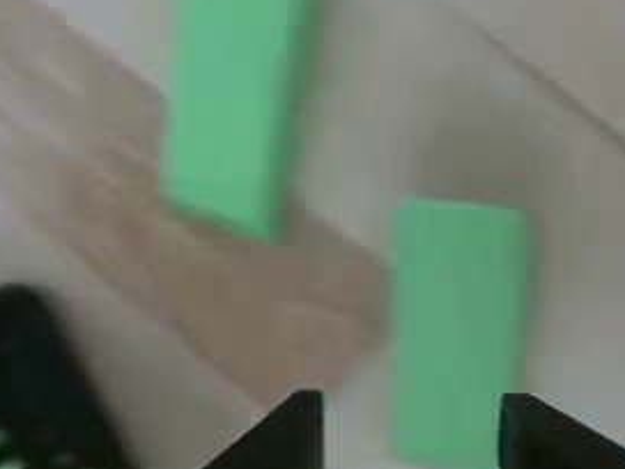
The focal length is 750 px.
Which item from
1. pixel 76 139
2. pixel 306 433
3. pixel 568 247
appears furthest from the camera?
pixel 76 139

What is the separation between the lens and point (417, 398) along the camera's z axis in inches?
5.70

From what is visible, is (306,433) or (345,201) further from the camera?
(345,201)

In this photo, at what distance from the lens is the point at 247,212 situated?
5.47 inches

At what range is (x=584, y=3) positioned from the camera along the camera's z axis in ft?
0.367

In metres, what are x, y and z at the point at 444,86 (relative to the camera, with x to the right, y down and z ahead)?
(0.022, -0.024, 0.124)

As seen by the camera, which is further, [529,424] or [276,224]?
[276,224]

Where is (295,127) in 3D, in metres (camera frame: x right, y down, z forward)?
(-0.003, -0.019, 0.137)

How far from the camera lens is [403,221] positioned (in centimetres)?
13.5

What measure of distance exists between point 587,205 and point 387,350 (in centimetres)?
4.8

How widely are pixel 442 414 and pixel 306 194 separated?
0.164 ft

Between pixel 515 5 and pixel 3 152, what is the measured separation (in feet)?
0.367

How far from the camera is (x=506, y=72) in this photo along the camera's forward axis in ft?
0.392

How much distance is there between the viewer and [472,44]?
12.0 cm

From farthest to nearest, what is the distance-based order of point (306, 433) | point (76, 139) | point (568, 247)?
point (76, 139) → point (568, 247) → point (306, 433)

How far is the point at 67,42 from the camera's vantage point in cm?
15.0

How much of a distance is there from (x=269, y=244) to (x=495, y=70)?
2.15 inches

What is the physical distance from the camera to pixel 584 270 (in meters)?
0.125

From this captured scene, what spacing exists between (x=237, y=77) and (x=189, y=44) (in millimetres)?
11

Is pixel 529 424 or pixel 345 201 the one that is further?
pixel 345 201

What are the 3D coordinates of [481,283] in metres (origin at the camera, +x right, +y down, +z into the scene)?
(0.030, 0.009, 0.129)

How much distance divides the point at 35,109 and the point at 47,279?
4.0 centimetres

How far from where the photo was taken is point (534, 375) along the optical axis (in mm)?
135
